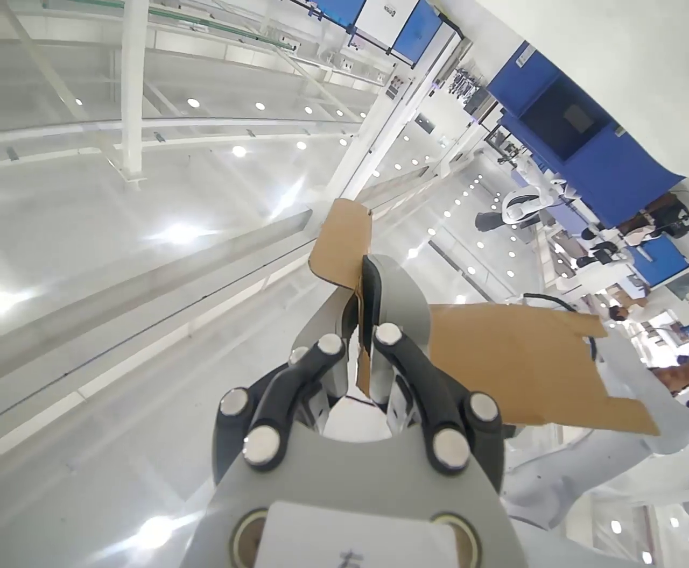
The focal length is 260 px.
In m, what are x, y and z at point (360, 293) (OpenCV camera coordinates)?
(0.002, 0.011, 0.114)

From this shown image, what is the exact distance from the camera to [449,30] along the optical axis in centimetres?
427.2

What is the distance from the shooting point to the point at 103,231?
326.4cm

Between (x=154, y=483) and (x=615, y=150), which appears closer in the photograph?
(x=615, y=150)

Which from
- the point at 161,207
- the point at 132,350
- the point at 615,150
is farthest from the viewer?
the point at 161,207

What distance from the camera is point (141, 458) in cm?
250.3

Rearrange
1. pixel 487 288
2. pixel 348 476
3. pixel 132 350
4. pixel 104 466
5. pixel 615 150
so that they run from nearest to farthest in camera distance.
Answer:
pixel 348 476
pixel 615 150
pixel 104 466
pixel 132 350
pixel 487 288

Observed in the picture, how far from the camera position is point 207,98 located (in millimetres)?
4729

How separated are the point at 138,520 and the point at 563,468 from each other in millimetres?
3822

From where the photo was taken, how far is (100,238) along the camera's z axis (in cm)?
321.9

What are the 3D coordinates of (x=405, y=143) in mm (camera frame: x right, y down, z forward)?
(1370, -3526, 7294)

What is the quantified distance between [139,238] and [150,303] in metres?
0.96

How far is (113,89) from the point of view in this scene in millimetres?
3552

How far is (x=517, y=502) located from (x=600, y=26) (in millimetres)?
735

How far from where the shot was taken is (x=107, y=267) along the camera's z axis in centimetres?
315.5

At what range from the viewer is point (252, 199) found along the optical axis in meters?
4.86

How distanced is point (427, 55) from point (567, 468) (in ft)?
20.03

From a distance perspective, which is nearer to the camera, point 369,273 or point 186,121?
point 369,273

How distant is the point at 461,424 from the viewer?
0.200 ft

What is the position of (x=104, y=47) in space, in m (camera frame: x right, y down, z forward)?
(-3.744, -3.212, 3.210)

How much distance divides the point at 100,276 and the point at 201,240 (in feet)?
4.65

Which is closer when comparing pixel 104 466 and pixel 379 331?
pixel 379 331

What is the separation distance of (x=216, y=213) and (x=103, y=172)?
1723mm
